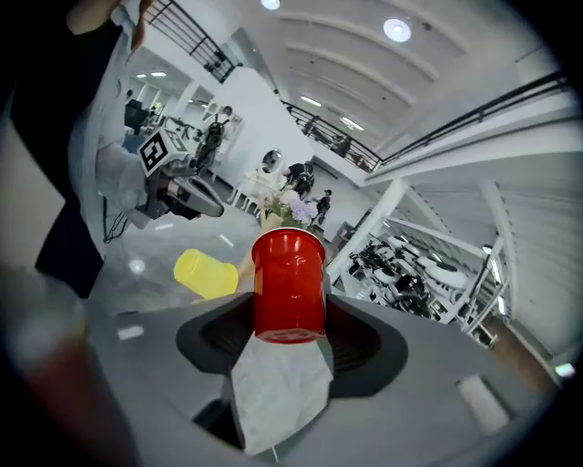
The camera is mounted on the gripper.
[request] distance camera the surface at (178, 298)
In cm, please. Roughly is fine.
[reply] Roughly 28 centimeters.
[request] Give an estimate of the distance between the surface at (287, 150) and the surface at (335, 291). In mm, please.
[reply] Just about 3450 millimeters.
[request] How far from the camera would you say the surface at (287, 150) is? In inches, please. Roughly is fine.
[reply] 128 inches or so.
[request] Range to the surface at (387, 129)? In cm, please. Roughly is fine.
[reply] Approximately 484 centimeters.
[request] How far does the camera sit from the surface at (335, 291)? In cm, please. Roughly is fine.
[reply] The depth is 249 centimeters.
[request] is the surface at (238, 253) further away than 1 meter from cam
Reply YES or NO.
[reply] NO
